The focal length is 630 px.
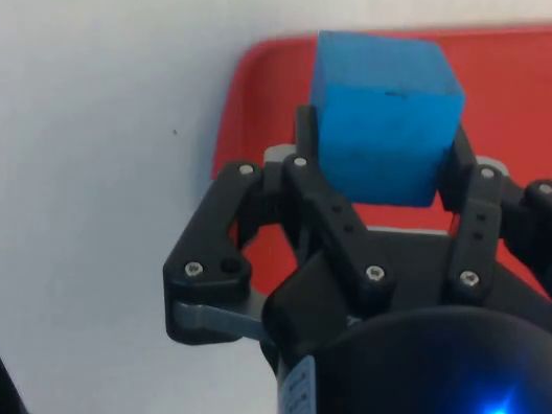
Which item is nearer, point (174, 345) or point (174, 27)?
point (174, 27)

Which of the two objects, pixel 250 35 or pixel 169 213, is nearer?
pixel 250 35

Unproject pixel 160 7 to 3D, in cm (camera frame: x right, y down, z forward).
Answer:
(-6.5, -11.3, 36.6)

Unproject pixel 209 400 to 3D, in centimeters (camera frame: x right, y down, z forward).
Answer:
(-5.9, 17.4, 56.7)

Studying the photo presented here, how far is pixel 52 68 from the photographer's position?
0.39 meters

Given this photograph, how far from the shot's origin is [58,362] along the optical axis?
538mm

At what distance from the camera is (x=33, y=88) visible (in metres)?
0.40

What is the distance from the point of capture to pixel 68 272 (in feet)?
1.58

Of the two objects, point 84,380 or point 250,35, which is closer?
point 250,35

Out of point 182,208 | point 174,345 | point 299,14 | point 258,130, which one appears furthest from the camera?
point 174,345

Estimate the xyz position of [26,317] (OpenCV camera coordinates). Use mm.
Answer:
(-197, 87, 508)

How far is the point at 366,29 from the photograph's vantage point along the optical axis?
374 mm

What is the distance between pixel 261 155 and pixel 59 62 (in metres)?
0.13

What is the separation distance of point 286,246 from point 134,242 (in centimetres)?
11.1

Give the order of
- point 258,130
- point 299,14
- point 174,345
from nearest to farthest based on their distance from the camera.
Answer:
point 299,14 < point 258,130 < point 174,345

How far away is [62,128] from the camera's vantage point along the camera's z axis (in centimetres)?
41.1

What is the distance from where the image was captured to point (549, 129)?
0.41 meters

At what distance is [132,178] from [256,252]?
0.10 meters

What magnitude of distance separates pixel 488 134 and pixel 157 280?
10.26 inches

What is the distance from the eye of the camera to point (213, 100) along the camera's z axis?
40.0 centimetres

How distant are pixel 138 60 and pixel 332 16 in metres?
0.12

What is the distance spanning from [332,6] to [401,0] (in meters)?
0.04

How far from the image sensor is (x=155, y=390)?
1.835ft
